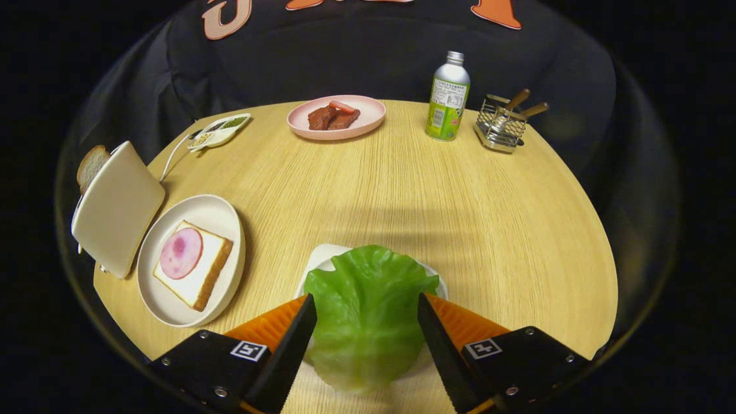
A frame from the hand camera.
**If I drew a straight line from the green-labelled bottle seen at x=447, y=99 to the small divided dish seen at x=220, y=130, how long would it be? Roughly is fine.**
528 millimetres.

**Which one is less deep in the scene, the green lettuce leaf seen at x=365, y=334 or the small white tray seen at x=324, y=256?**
The green lettuce leaf.

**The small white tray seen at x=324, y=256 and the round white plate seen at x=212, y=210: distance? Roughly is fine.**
186 millimetres.

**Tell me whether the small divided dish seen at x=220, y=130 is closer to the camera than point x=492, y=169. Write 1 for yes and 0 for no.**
0

